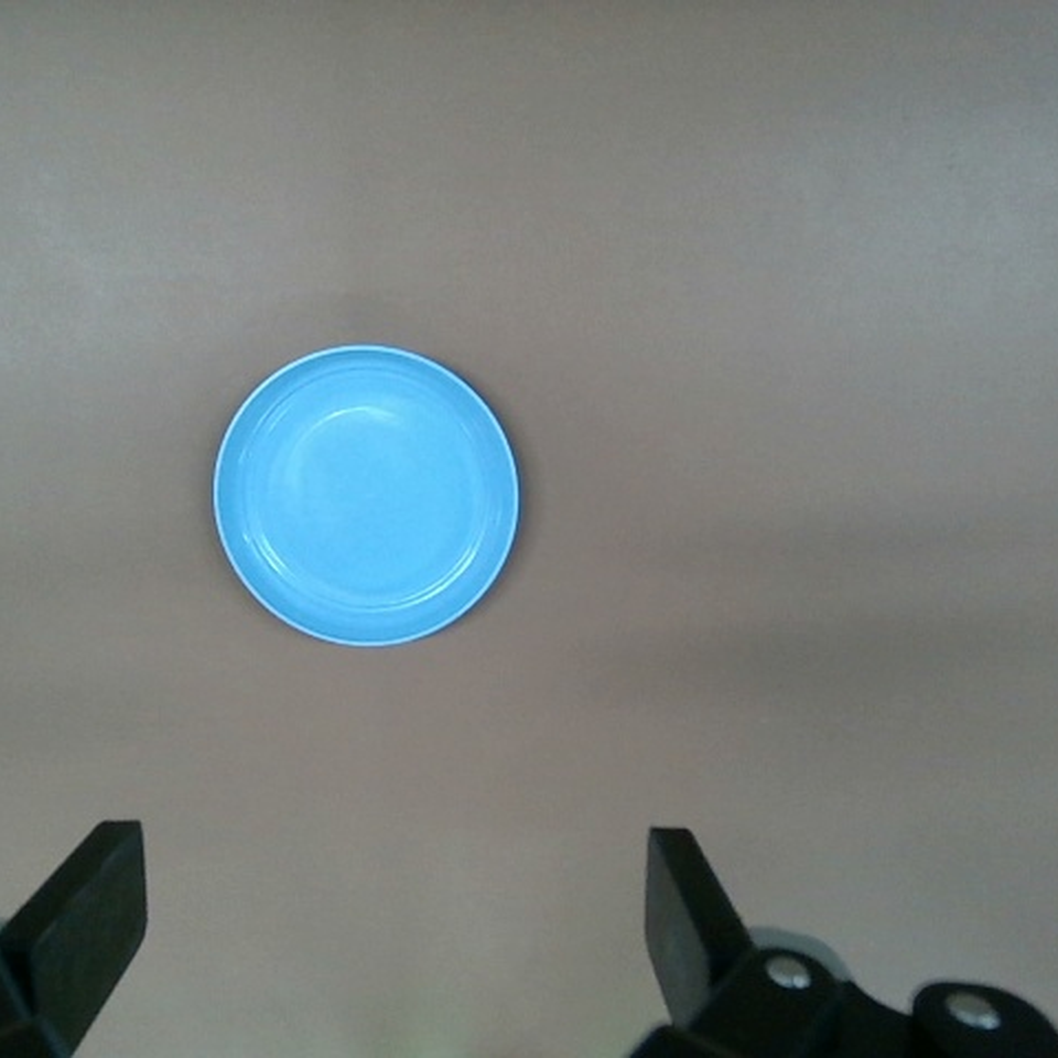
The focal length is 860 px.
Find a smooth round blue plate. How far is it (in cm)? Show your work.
Position in the image: (371, 494)
Edge pixels: (258, 387), (475, 604)
Size in pixels = sqrt((475 - 258)^2 + (604 - 387)^2) = 307 px
Physical size ≈ 20.2 cm
Distance from the camera = focal length * physical size / size in pixels = 860 * 20.2 / 307 = 56.6 cm
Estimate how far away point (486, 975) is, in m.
0.650
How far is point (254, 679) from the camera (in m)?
0.607
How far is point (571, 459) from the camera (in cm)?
57.5
